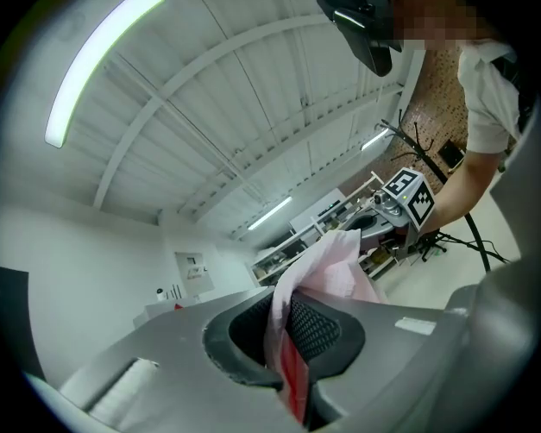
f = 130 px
[request] Which sits further from the lens, the spot at (162, 157) or the spot at (365, 186)?
[reply] The spot at (365, 186)
[request] What's the length of the vector from the spot at (242, 269) to the spot at (239, 192)?
[reply] ~1.70 m
[request] whats closer to the camera the spot at (275, 235) or the spot at (242, 269)
[reply] The spot at (242, 269)
[request] Can you tell me which is farther away, the spot at (356, 185) or the spot at (239, 192)?
[reply] The spot at (356, 185)
[request] Tell me how far it is between the spot at (162, 157) and the spot at (166, 215).
[reply] ~0.88 m
[request] Give me the range from the camera to the spot at (166, 215).
[reply] ~1.64 m
